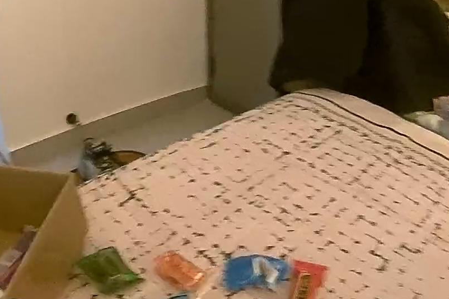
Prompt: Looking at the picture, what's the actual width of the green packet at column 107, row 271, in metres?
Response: 0.047 metres

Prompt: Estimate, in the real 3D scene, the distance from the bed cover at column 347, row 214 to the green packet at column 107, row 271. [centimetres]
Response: 27.8 centimetres

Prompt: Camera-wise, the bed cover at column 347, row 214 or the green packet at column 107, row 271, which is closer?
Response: the green packet

